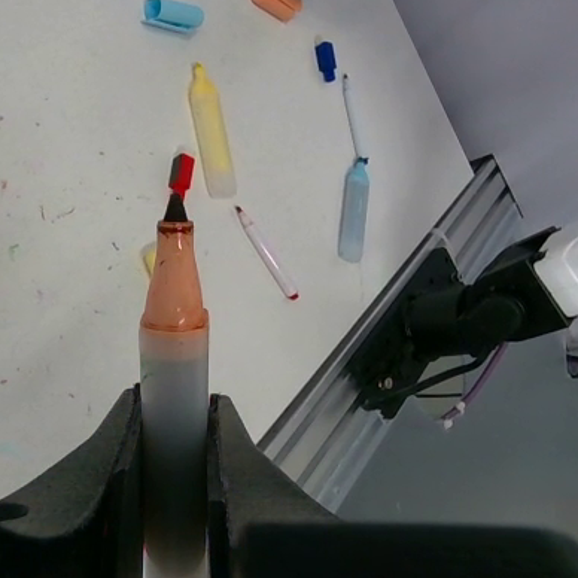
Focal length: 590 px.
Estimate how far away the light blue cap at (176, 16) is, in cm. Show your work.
True size ≈ 4.4 cm
Opposite edges: (143, 8), (202, 23)
Apparent size = sqrt((202 - 143)^2 + (23 - 8)^2) = 61 px
Depth = focal length * true size / apparent size = 590 * 4.4 / 61 = 42.6 cm
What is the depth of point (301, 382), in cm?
47.8
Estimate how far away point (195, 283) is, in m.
0.116
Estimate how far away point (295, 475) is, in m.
0.462
